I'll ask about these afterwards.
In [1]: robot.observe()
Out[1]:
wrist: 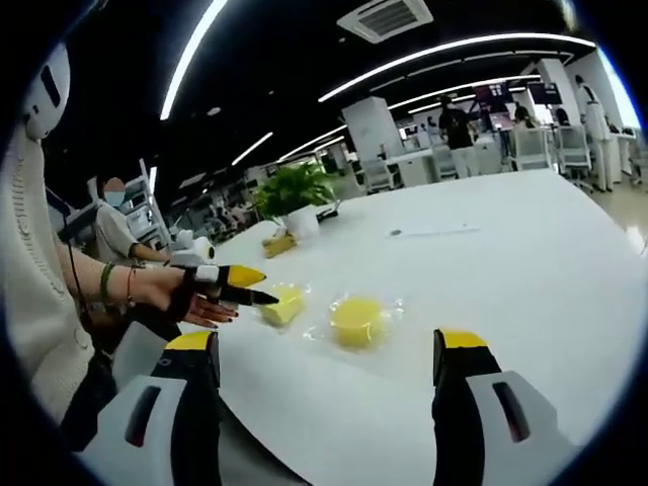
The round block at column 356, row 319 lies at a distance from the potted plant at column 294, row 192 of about 67 cm.
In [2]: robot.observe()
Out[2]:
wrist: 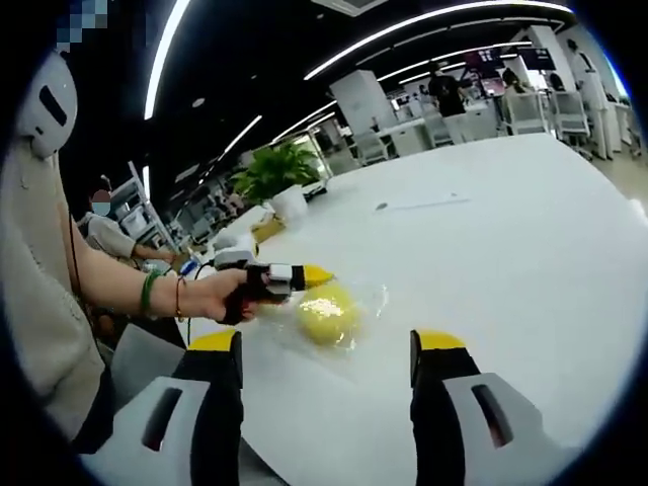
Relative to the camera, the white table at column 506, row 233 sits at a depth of 26 cm.
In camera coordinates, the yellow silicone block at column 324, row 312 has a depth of 28 cm.
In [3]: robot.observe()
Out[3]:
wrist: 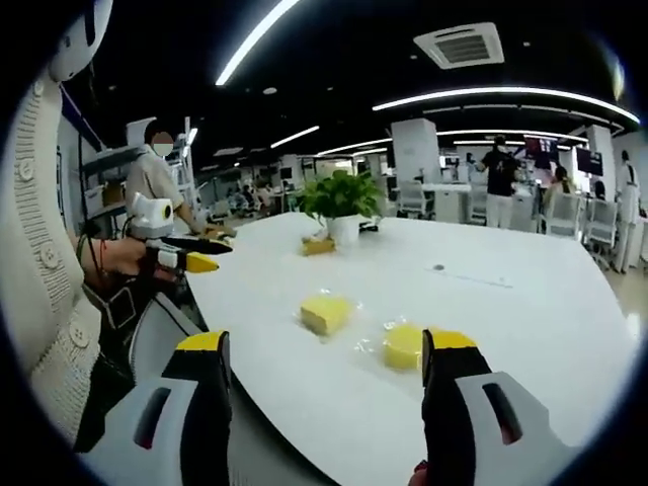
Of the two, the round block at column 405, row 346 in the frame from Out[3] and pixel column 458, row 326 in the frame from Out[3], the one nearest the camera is the round block at column 405, row 346 in the frame from Out[3].
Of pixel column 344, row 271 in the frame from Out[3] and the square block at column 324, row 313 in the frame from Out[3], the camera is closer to the square block at column 324, row 313 in the frame from Out[3].
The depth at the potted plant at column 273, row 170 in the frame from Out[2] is 80 cm.
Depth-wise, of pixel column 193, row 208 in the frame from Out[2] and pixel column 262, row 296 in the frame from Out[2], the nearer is pixel column 262, row 296 in the frame from Out[2].
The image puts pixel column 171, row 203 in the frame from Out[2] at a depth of 463 cm.
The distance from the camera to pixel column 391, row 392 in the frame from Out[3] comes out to 25 cm.
